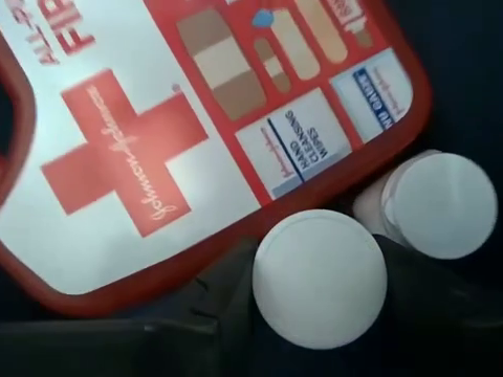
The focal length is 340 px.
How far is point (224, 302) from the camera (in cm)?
6.9
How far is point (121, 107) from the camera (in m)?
0.114
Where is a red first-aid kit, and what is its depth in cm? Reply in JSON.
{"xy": [156, 157], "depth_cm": 11.4}
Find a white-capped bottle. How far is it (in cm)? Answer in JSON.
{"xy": [320, 276], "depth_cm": 9.5}
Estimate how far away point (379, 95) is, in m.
0.123
